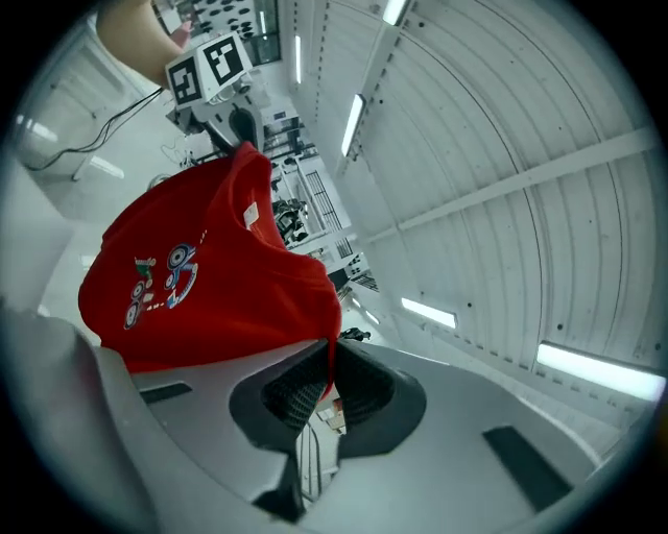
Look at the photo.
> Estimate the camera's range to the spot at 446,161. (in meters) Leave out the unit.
1.262
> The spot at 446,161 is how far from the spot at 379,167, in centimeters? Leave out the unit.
126.0
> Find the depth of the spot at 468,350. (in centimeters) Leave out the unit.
168.8
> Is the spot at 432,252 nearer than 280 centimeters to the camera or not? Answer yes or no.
Yes
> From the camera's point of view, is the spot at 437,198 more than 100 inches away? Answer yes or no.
No
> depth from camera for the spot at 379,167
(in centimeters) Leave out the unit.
232.9
